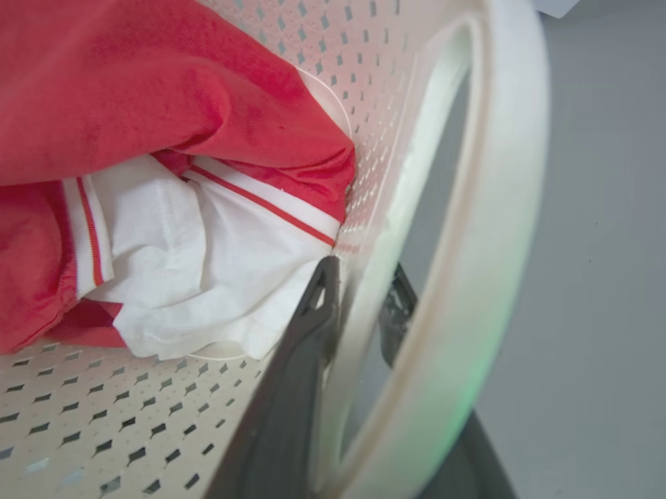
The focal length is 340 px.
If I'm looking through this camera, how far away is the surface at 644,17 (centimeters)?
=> It's 45.2 centimeters away.
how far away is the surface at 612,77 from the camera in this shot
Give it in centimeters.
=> Somewhere near 45.3 centimeters.
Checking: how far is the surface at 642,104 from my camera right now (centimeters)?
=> About 45.2 centimeters from the camera.
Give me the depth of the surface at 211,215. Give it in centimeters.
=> Depth: 21.5 centimeters.
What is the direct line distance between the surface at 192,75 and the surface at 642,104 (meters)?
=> The distance is about 0.596 meters.
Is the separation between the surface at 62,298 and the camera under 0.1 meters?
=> no
